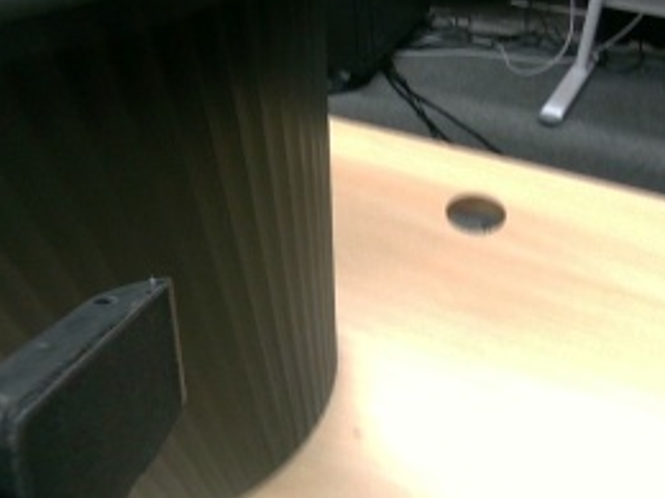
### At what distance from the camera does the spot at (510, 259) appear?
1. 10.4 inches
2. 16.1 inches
2. 16.1 inches

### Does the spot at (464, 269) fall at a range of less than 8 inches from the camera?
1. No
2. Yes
1. No

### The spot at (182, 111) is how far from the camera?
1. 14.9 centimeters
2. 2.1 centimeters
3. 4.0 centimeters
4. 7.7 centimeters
1. 14.9 centimeters

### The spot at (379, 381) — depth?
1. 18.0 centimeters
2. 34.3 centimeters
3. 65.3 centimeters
2. 34.3 centimeters

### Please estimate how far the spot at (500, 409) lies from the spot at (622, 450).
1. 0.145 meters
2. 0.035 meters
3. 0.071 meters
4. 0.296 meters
3. 0.071 meters

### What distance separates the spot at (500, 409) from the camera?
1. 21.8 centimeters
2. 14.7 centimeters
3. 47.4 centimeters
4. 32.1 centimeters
4. 32.1 centimeters

